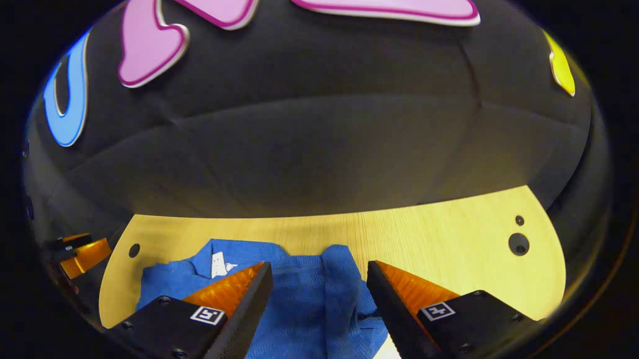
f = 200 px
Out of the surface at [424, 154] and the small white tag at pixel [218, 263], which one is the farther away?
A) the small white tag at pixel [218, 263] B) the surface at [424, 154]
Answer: A
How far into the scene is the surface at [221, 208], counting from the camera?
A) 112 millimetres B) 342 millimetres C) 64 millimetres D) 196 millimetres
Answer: B
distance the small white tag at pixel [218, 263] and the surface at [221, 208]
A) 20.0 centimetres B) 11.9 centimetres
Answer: B
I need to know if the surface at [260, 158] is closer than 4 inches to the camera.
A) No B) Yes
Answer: A
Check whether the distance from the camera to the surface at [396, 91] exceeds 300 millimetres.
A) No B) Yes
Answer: A
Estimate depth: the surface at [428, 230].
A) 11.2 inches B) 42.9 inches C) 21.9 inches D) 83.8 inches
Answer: A
